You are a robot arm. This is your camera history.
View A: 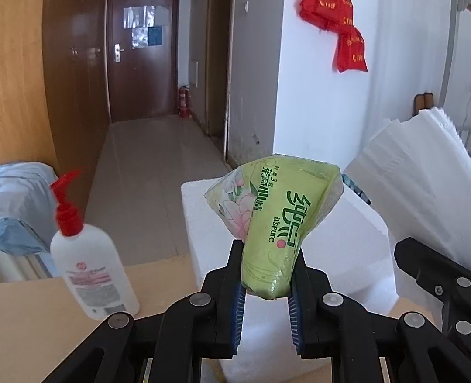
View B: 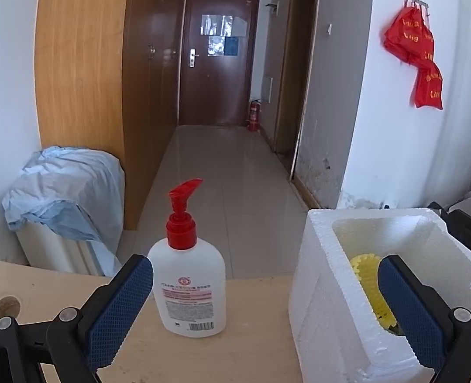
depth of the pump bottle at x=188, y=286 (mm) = 240
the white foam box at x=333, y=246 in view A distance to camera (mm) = 206
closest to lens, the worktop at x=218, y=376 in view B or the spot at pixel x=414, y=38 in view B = worktop at x=218, y=376 in view B
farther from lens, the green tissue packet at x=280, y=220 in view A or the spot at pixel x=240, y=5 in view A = spot at pixel x=240, y=5 in view A
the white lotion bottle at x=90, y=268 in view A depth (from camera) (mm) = 238
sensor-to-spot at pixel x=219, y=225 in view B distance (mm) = 1759
